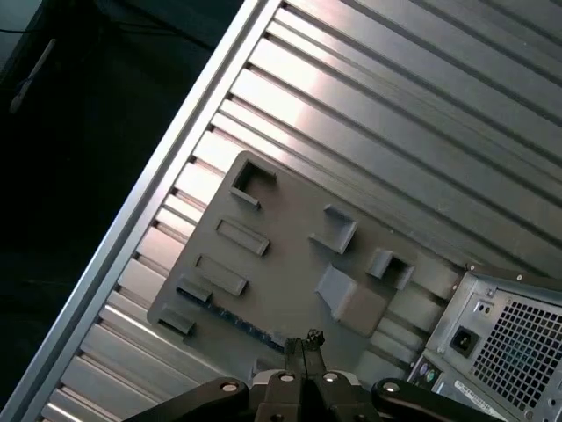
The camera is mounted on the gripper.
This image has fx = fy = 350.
Of the pair point <512, 338> and the ram @ <236, 322>, the one farther out is the ram @ <236, 322>.
Seen from the camera, point <361, 380> lies at a depth of 365 millimetres.
The photo places point <520, 151> at a depth of 376 millimetres.
From where the picture was taken, the grey fixture @ <290, 265> is about 365 millimetres away.
